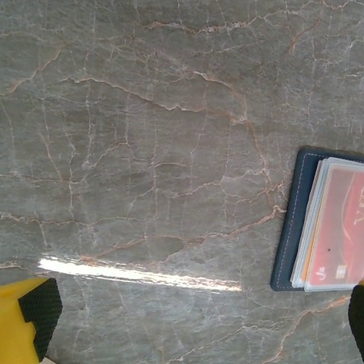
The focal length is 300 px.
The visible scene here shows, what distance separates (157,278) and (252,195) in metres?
0.081

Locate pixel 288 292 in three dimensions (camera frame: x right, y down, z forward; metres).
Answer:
(0.080, 0.083, 0.219)

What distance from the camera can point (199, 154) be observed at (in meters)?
0.179

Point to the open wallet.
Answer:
(294, 227)

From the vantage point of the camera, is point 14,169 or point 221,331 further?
point 221,331

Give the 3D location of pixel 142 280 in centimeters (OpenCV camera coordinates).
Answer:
(-2.4, 6.1, 18.6)

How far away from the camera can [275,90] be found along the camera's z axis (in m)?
0.183

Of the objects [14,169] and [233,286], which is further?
[233,286]

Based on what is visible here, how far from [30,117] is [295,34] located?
159mm

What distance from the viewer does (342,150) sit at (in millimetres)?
206

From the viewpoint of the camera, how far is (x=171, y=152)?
17.4 centimetres

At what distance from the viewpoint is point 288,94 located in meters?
0.186

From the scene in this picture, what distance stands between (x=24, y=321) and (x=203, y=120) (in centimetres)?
13.2

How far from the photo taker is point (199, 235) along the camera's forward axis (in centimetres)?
19.0

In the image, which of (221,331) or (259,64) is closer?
(259,64)

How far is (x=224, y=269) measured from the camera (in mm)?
199

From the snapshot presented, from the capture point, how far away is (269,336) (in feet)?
0.729

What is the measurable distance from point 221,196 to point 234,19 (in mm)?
104
